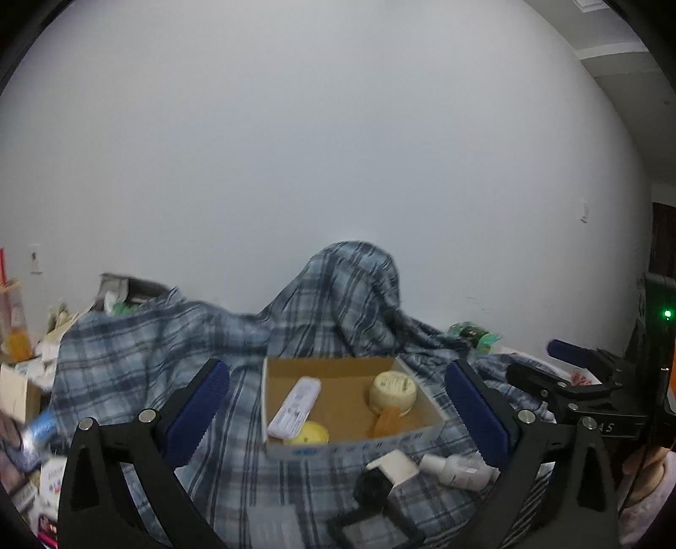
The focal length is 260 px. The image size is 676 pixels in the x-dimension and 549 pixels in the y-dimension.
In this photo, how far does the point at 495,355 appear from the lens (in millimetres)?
516

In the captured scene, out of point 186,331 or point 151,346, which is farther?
point 186,331

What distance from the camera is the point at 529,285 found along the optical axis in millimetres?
761

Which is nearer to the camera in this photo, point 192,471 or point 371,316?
point 192,471

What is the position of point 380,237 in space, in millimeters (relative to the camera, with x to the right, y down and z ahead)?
(100, -112, 596)

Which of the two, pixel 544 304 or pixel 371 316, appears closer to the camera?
pixel 371 316

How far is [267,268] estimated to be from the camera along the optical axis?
0.561 metres

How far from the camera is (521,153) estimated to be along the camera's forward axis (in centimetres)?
61.3

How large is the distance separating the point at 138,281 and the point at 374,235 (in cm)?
54.6

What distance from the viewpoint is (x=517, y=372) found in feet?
0.466

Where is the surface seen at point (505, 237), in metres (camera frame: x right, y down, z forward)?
(0.526, -0.148, 0.679)

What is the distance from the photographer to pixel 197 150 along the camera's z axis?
1.486 feet

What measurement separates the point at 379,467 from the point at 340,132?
606 millimetres

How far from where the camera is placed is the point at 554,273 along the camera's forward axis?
78.8cm

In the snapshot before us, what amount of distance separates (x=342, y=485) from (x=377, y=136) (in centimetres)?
65.0

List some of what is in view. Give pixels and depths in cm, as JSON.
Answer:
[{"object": "white remote", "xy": [295, 408], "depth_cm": 32.7}, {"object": "cream round jar", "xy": [393, 391], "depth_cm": 35.1}, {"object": "yellow lid", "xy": [307, 434], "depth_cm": 29.2}, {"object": "plaid cloth", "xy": [140, 359], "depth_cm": 28.7}]

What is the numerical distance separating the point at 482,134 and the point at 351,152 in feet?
1.364

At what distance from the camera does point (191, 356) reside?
0.369 meters
